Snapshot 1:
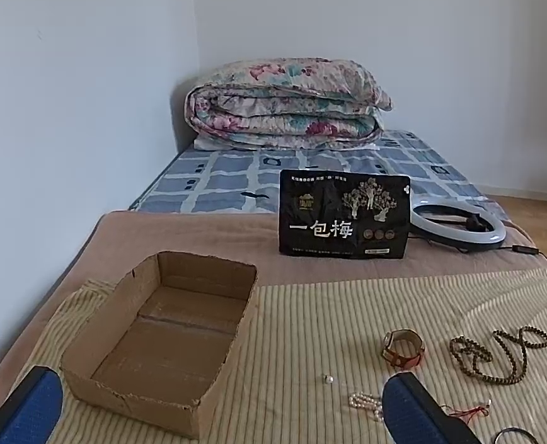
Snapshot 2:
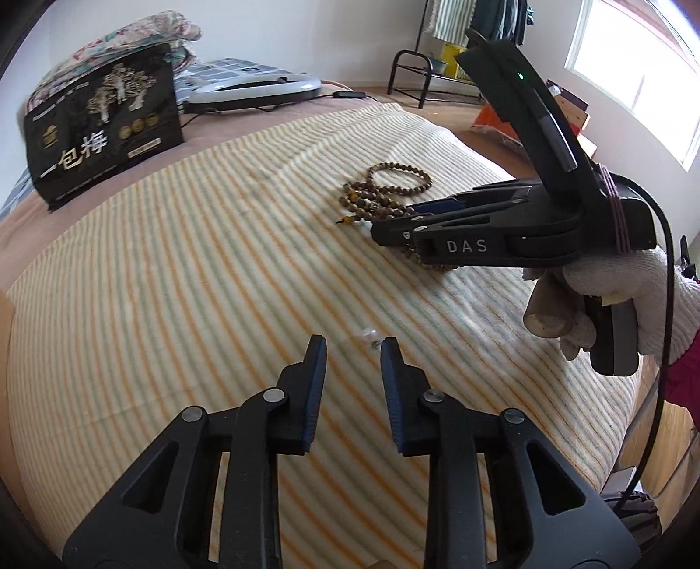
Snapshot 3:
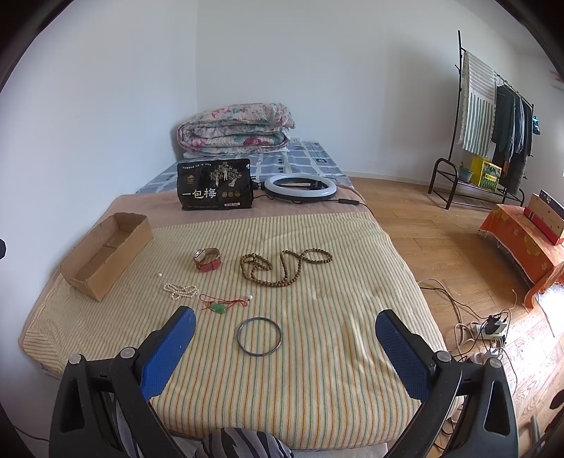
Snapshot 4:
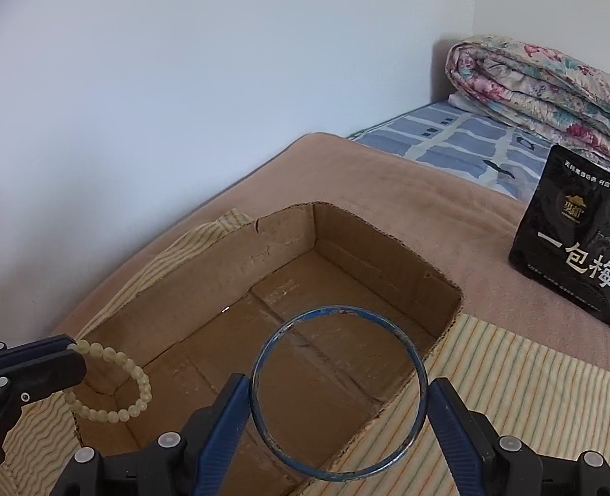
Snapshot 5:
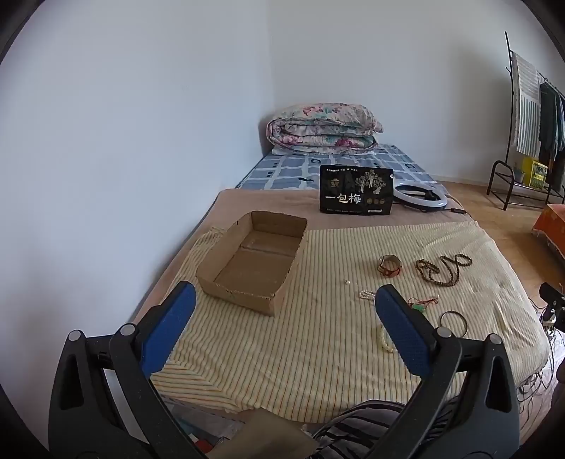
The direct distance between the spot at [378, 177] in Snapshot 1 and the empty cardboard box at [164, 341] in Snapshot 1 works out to 44.5 centimetres.
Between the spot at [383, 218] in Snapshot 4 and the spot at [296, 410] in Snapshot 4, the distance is 25.5 centimetres.
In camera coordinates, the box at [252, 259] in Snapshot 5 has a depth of 51.2 centimetres.
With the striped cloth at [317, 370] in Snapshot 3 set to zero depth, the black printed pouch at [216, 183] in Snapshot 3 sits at 34.5 centimetres.
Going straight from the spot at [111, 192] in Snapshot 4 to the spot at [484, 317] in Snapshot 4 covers 42.9 centimetres.
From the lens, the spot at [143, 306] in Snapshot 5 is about 39.6 centimetres away.
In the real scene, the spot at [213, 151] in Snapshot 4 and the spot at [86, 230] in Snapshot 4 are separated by 20.7 centimetres, point to point.
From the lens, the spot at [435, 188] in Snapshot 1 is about 110.7 centimetres away.
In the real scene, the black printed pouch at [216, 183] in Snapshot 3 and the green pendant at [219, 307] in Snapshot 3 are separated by 40.1 centimetres, point to point.
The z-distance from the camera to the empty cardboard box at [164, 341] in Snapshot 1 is 47.7 centimetres.
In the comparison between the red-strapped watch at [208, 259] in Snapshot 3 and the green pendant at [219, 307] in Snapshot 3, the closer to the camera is the green pendant.
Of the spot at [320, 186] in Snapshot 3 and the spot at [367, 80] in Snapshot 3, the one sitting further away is the spot at [367, 80] in Snapshot 3.
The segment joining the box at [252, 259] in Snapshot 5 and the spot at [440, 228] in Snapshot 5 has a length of 57.1 centimetres.
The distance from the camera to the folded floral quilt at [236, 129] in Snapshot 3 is 119.2 centimetres.
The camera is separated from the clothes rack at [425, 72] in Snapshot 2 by 140.8 centimetres.
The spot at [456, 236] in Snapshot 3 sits 113.0 centimetres from the camera.
